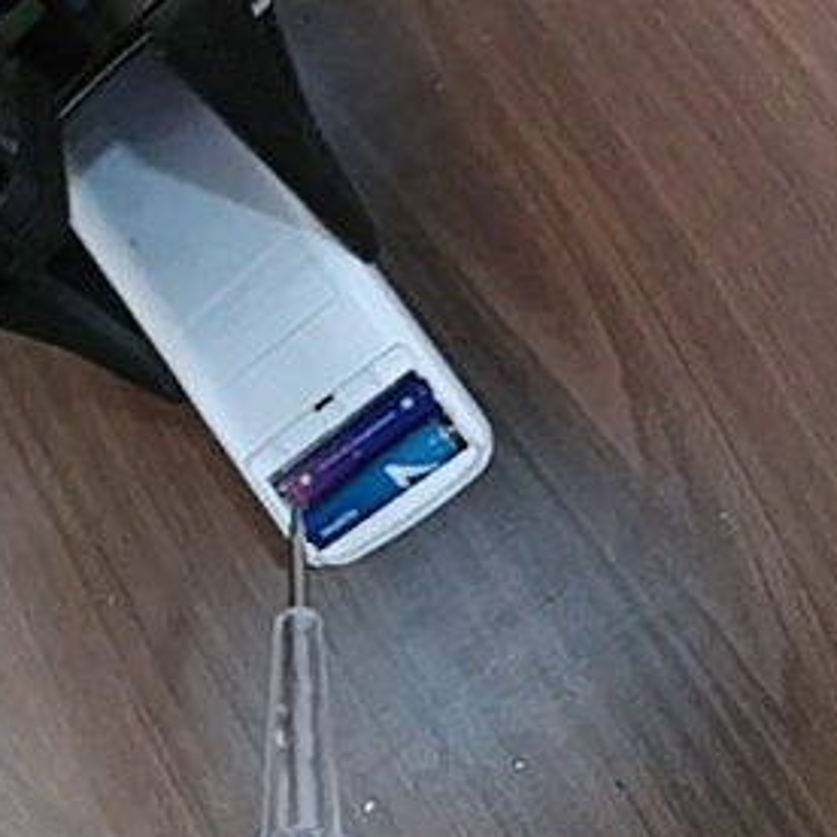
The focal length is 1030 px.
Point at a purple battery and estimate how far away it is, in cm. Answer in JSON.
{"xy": [407, 401], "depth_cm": 23.0}
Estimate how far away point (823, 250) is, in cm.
30.1
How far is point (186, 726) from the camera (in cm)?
26.7
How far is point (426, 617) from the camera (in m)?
0.275
